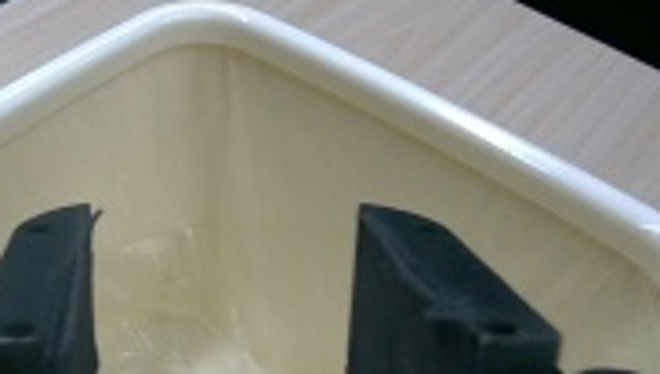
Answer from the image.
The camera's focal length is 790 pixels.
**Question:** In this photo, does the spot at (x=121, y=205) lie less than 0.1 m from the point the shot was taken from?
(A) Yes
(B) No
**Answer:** (B) No

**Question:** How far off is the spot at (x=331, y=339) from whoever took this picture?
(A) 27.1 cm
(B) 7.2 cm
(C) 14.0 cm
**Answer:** (A) 27.1 cm

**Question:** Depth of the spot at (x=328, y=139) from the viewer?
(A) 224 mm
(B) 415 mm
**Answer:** (A) 224 mm

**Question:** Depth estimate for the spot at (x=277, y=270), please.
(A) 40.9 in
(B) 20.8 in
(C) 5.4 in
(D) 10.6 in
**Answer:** (D) 10.6 in

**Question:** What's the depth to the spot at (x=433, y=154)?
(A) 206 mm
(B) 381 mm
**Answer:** (A) 206 mm

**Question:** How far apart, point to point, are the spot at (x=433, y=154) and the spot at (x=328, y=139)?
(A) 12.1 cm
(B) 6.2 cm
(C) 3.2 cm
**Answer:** (C) 3.2 cm

